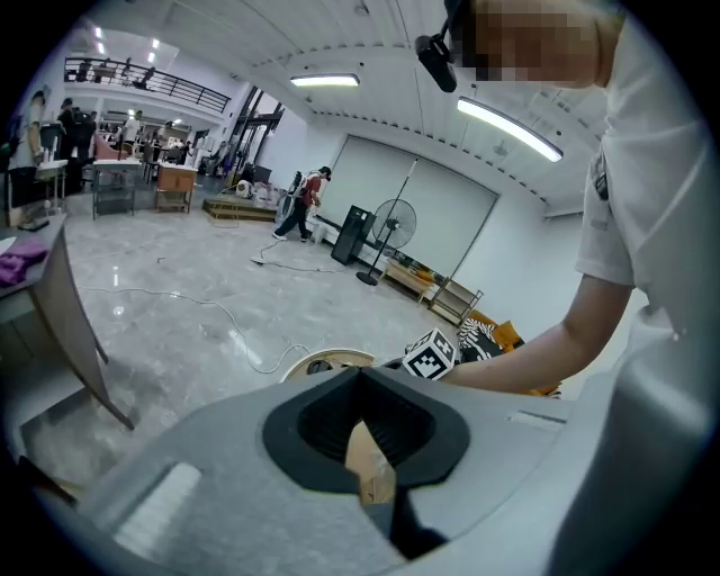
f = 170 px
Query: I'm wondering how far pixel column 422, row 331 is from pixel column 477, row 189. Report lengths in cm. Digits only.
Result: 298.2
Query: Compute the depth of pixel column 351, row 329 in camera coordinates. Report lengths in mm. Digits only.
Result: 1652
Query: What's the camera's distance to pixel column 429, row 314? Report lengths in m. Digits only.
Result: 2.893
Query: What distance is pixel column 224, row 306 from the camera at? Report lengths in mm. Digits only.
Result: 1138
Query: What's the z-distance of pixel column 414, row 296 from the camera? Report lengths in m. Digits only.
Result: 3.413
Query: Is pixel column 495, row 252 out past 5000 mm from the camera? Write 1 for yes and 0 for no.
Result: 0
